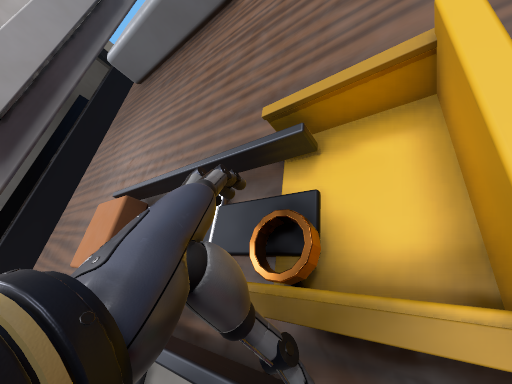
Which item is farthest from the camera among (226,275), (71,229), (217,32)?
(71,229)

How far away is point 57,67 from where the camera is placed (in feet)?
4.562

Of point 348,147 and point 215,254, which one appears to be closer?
point 215,254

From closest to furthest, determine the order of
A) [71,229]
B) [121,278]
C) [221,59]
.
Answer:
[121,278] → [221,59] → [71,229]

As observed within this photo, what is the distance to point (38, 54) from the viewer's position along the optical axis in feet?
4.090

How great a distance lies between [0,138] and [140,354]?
1.743 metres

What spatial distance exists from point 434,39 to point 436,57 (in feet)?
0.056

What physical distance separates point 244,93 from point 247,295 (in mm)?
413

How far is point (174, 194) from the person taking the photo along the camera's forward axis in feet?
0.385

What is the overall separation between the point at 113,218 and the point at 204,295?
1.272ft

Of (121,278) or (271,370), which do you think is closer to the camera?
(121,278)

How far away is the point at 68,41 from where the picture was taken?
1.464 meters

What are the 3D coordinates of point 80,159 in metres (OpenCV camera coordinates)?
(-1.166, -0.216, 1.429)

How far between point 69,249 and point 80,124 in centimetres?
116.1

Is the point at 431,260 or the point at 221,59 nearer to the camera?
the point at 431,260

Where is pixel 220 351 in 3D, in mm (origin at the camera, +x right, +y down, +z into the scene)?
(-38, 170, 229)

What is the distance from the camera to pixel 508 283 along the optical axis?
0.111 m

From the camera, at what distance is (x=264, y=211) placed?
10.00 inches

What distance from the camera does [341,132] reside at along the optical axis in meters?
0.245

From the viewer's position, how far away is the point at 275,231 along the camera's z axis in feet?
0.764

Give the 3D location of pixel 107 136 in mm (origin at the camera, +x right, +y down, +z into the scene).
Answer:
(-774, -289, 1121)

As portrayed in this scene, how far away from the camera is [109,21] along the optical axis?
170.5 cm

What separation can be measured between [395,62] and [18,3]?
4.423 m
